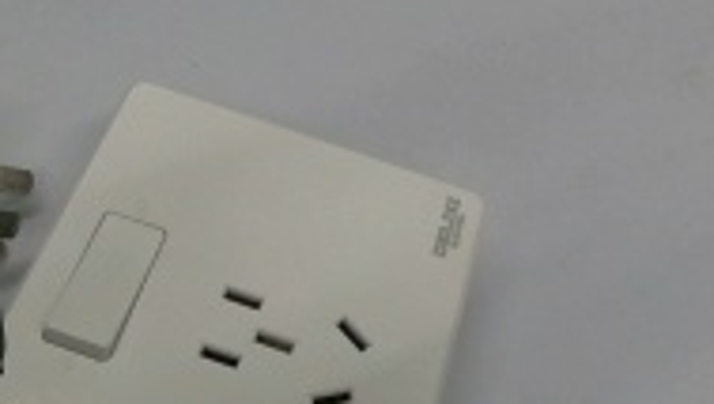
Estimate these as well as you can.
Depth to the spot at pixel (289, 387), please. Use millimetres.
159 mm.
closest to cam between the spot at pixel (300, 371) and the spot at pixel (670, 288)?
The spot at pixel (300, 371).
How far into the scene is the spot at pixel (387, 349), counting from the camera? Use millimetres.
165 mm.
What's the camera's distance to the spot at pixel (5, 186)? Use millimetres.
187 mm.
Measure the straight-line distance from the spot at pixel (5, 186) to the spot at pixel (289, 387). Use millimetres.
83 mm.
Kindly provide the distance between the spot at pixel (81, 322) and the spot at pixel (387, 349). Use millimetres.
60 mm.
Say the depth of the spot at pixel (224, 164). Use millimetres.
180 mm.
How far does the spot at pixel (81, 322) lie from the point of view of this shot? Use millimetres.
157 mm.
